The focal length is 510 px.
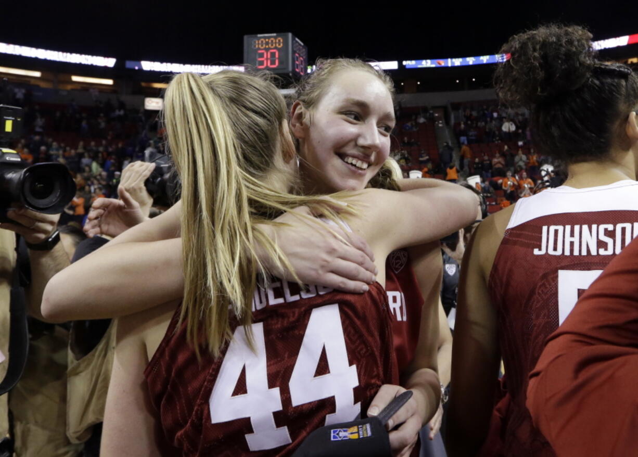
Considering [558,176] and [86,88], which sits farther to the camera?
[86,88]

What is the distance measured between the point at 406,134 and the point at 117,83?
42.6 ft

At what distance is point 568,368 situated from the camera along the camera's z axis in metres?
0.63

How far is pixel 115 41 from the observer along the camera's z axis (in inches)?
850

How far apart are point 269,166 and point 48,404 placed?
139 cm

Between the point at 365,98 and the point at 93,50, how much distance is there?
2333cm

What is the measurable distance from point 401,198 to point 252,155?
32 centimetres

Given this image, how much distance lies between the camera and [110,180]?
48.0 ft

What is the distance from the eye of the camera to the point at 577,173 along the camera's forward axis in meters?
1.19

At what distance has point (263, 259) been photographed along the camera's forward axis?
2.98ft

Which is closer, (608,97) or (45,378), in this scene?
(608,97)

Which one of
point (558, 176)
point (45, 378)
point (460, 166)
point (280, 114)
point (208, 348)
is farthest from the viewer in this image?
point (460, 166)

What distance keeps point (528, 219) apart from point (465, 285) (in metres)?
0.24

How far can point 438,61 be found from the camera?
22.0 meters

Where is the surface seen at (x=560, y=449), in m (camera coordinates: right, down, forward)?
(0.30, 0.27, 0.63)

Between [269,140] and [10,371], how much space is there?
1.10m

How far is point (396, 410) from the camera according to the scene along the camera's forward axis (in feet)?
2.91

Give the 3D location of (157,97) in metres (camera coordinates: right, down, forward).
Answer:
(-6.82, -5.52, 21.47)

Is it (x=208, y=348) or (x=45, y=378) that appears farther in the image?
(x=45, y=378)

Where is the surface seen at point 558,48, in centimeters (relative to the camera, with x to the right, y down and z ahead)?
(55, -42, 118)

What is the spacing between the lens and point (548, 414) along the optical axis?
64 centimetres

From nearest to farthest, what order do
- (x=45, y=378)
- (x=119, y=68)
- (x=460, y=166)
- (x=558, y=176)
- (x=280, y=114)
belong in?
(x=280, y=114) → (x=45, y=378) → (x=558, y=176) → (x=460, y=166) → (x=119, y=68)

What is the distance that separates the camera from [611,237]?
1.06 metres
